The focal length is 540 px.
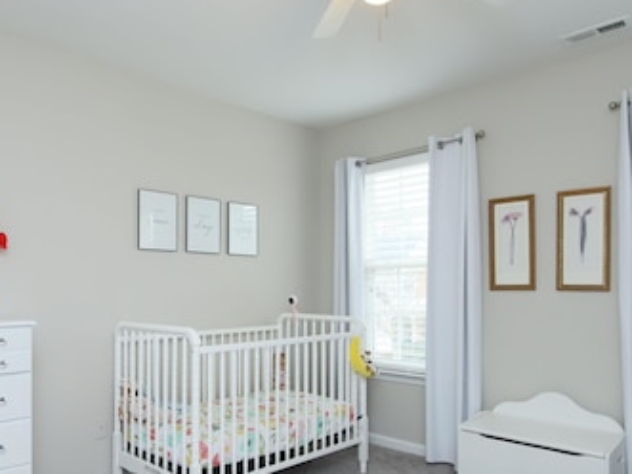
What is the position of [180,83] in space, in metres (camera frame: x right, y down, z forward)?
(-0.83, -0.91, 3.25)

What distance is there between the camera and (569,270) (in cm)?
322

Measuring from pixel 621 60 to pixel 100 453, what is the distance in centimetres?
343

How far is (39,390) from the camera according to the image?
2.47m

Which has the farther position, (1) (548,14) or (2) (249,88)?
(2) (249,88)

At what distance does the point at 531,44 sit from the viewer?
10.1 ft

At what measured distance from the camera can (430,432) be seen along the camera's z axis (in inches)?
138

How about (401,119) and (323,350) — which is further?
(401,119)

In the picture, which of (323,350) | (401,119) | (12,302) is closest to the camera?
(12,302)

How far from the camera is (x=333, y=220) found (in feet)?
13.8

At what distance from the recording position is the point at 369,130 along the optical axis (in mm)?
4111

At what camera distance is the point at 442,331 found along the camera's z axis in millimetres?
3538

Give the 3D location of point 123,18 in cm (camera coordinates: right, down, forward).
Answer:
(-89, -99, 247)

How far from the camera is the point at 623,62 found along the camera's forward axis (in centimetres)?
316

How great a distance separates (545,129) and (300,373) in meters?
2.13

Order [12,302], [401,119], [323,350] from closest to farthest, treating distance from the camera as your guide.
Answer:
[12,302], [323,350], [401,119]

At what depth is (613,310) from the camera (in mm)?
3072

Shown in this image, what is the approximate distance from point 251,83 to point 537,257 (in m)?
1.95

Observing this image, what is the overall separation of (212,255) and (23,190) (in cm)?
128

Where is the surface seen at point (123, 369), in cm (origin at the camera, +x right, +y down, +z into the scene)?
(-106, 73, 276)

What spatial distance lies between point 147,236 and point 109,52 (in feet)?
3.26

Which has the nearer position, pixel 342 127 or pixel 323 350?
pixel 323 350

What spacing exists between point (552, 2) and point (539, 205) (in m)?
1.12
